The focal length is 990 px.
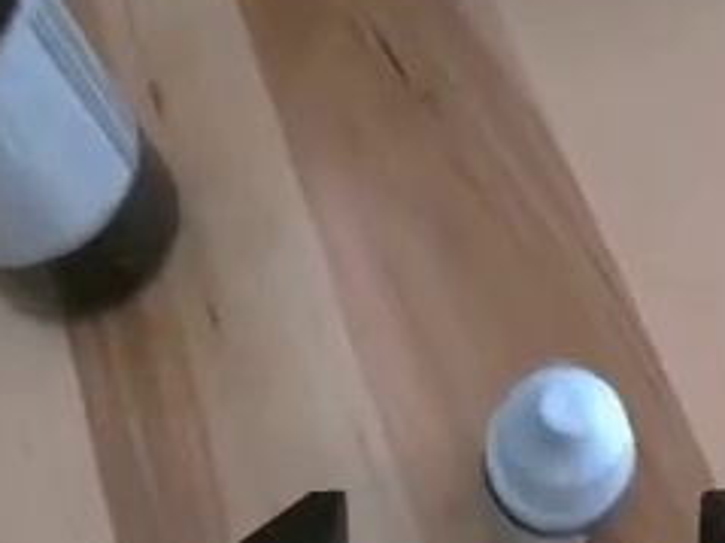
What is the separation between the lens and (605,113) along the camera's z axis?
0.554 feet

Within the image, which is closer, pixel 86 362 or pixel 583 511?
pixel 583 511

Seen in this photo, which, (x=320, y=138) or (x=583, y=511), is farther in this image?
(x=320, y=138)

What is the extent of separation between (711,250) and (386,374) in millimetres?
56

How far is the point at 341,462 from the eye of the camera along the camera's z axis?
150mm

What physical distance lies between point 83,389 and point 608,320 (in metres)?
0.09

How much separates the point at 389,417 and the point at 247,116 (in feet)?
0.20

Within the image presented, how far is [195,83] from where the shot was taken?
0.601 feet

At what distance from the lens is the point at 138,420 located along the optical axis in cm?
15.7

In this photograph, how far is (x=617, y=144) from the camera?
6.53 inches

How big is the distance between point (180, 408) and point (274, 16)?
0.08 meters

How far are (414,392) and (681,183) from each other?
5.7cm

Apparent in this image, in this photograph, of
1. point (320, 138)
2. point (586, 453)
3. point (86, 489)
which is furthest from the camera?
point (320, 138)

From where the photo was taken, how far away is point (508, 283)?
15.8 centimetres

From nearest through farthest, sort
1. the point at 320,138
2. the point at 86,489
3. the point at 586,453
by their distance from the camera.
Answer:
the point at 586,453
the point at 86,489
the point at 320,138

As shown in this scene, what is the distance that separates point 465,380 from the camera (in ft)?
0.50

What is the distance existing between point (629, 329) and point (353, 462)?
48 mm

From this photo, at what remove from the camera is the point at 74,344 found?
165mm

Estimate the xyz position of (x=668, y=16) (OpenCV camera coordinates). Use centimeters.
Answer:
(5.5, -4.5, 17.5)

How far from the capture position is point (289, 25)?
186mm

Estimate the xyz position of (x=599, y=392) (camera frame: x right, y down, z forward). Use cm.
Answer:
(2.7, 1.4, 10.8)

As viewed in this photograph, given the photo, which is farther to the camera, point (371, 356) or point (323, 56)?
point (323, 56)

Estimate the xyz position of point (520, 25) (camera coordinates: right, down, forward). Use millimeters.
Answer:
(29, -44, 179)
